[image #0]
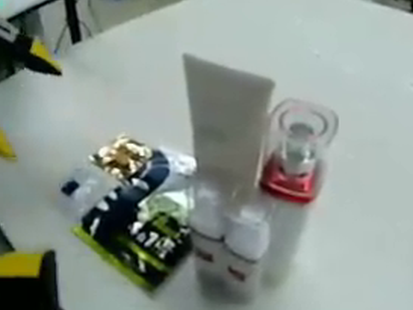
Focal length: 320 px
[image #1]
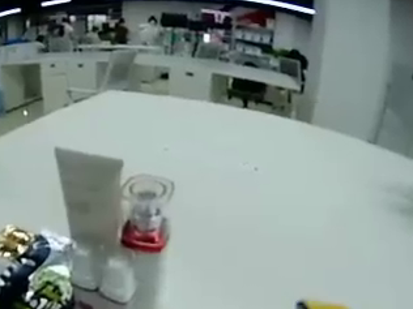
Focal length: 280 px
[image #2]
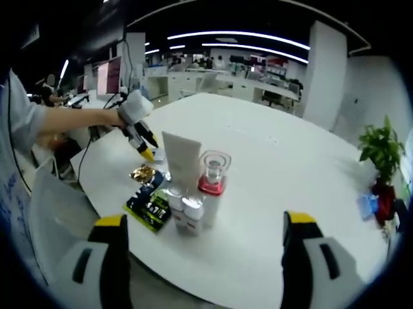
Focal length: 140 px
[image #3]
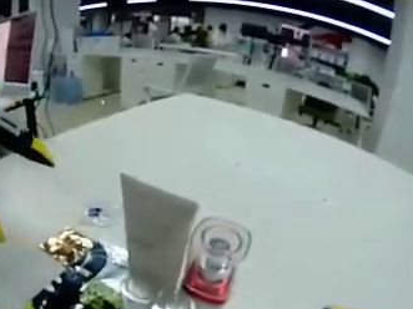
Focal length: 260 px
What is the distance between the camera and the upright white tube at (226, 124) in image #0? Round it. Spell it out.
Nineteen centimetres

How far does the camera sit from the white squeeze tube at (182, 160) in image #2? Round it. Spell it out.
Eighteen centimetres

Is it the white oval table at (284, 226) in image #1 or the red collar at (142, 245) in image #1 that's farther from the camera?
The white oval table

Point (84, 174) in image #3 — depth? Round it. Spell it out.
Fifty-one centimetres

